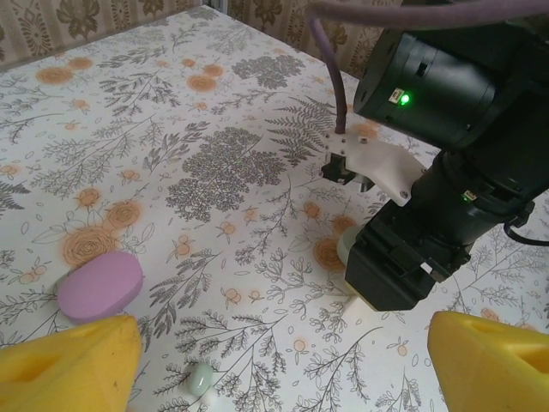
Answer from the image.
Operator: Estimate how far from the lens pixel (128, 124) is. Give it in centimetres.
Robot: Approximately 38.8 cm
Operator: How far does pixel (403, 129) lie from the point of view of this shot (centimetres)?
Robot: Approximately 17.6 cm
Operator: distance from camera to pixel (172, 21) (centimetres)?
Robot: Approximately 56.7 cm
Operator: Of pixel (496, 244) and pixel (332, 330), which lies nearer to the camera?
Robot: Pixel (332, 330)
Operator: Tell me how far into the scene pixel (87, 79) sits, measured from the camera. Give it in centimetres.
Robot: Approximately 42.5 cm
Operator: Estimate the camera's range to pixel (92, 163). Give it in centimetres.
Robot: Approximately 34.1 cm
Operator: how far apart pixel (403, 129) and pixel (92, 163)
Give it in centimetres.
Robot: Approximately 30.6 cm
